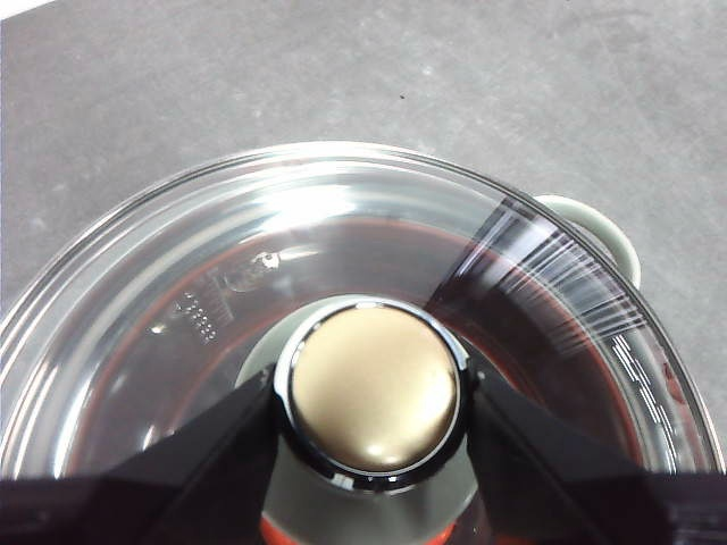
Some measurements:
Can you tell me whether the knob near (373, 388) or point (35, 464) is closer to the camera?
Answer: knob near (373, 388)
Depth of point (418, 519) from the viewer? (Unit: centimetres) Digits only.
Answer: 12.3
As seen in the photo, which lies farther from the camera: point (594, 379) or point (625, 216)?
Answer: point (625, 216)
Depth reading at point (230, 114)? (Unit: centimetres) Digits only.
Answer: 43.2
What is the distance between the camera and point (634, 167)? (Unit: centimetres) Digits only.
Answer: 42.7
What depth would a depth sensor at the camera report for point (680, 231)? (Unit: centimetres) Digits only.
Answer: 39.8
Distance between the knob near (373, 388) and point (634, 167) please
(Unit: centimetres) Digits only.
Answer: 39.8
